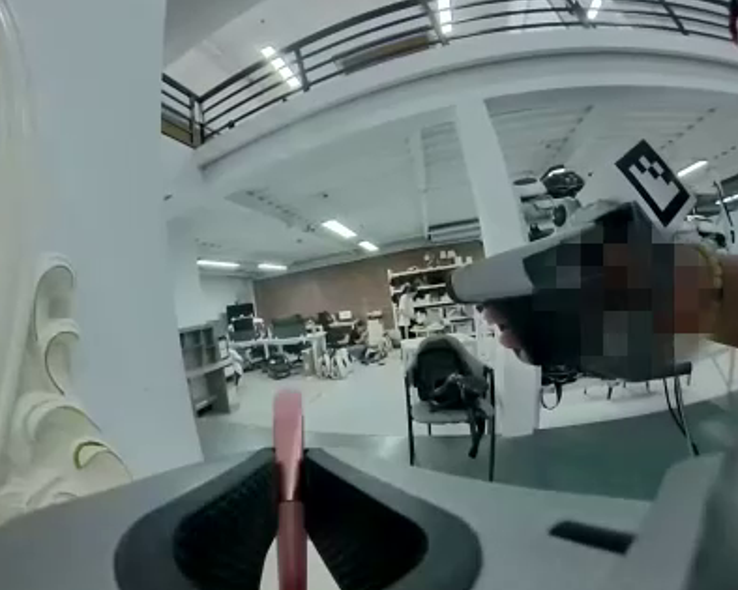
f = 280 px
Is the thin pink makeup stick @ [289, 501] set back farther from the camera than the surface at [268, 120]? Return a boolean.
False
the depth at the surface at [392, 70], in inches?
74.5
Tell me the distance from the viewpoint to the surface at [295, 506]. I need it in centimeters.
8.8
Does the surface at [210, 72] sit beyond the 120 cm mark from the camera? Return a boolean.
True
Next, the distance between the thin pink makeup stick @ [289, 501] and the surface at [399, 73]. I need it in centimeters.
250.0
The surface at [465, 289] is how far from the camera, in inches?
7.7
